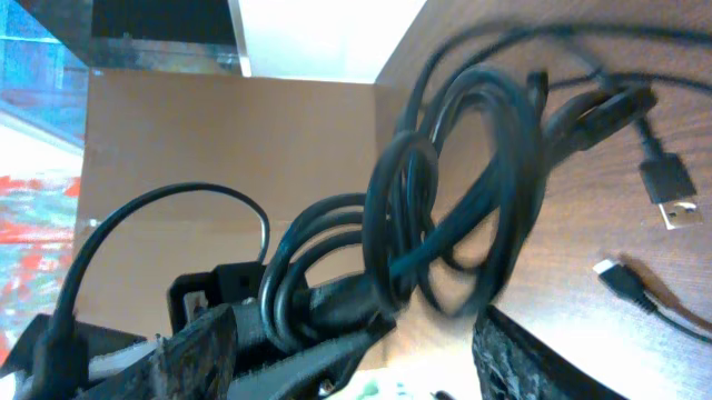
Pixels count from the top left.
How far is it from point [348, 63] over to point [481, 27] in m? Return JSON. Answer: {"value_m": 0.499}
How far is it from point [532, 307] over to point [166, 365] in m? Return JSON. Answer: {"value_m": 0.440}
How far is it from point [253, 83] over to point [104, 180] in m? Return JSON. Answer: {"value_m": 0.462}
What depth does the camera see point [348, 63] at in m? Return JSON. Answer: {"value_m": 0.964}
